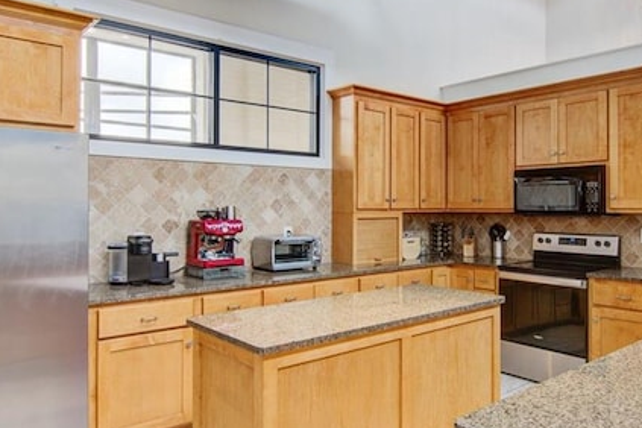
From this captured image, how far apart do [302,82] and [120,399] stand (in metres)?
2.91

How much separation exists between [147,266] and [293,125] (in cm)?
183

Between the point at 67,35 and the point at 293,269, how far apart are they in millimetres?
2166

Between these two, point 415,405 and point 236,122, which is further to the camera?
point 236,122

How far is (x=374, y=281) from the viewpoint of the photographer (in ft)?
13.6

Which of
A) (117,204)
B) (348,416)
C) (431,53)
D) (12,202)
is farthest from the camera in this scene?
(431,53)

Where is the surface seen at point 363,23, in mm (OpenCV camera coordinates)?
(418, -1830, 4898)

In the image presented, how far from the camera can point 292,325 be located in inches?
83.9

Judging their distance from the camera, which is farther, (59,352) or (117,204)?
(117,204)

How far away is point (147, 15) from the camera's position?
367 cm

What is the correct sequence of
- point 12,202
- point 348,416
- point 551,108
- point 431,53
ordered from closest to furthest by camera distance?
point 348,416, point 12,202, point 551,108, point 431,53

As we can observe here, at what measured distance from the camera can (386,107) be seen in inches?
186

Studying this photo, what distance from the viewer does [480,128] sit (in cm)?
493

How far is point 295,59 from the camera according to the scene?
4473 millimetres

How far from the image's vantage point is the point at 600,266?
4217 mm

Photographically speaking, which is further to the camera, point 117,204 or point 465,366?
point 117,204

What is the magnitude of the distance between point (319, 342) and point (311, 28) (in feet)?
11.0

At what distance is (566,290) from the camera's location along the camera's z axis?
3905mm

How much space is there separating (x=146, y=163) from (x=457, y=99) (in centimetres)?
326

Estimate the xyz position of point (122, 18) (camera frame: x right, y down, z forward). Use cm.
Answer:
(-133, -132, 358)

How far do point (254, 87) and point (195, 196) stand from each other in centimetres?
107

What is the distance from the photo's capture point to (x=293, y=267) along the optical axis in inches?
159

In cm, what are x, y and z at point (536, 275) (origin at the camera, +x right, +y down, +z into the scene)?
(177, 50, 408)
